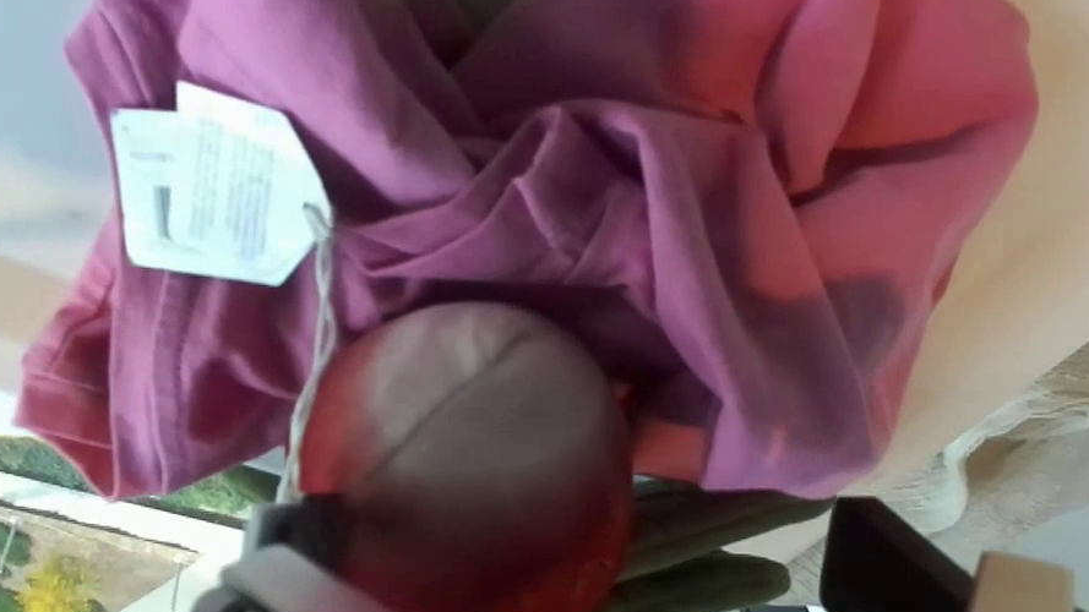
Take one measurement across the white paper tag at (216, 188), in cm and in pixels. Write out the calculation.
Actual size ~ 3.7 cm
Edge pixels: (204, 277), (230, 97)
Apparent size = sqrt((230 - 204)**2 + (277 - 97)**2) = 182 px
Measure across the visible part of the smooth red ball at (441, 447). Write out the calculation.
Actual size ~ 7.1 cm
Edge pixels: (329, 373), (620, 566)
Apparent size = sqrt((620 - 329)**2 + (566 - 373)**2) = 349 px
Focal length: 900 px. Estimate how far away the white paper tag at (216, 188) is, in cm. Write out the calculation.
Depth = focal length * actual size / apparent size = 900 * 3.7 / 182 = 18.3 cm
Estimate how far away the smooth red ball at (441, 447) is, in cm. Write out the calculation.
Depth = focal length * actual size / apparent size = 900 * 7.1 / 349 = 18.3 cm
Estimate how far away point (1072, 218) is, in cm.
23.1
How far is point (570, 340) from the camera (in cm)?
18.4
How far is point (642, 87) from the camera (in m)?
0.183
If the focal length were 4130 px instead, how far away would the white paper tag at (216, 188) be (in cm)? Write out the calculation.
Depth = focal length * actual size / apparent size = 4130 * 3.7 / 182 = 84.0 cm
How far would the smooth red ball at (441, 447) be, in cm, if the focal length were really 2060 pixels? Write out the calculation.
Depth = focal length * actual size / apparent size = 2060 * 7.1 / 349 = 41.9 cm
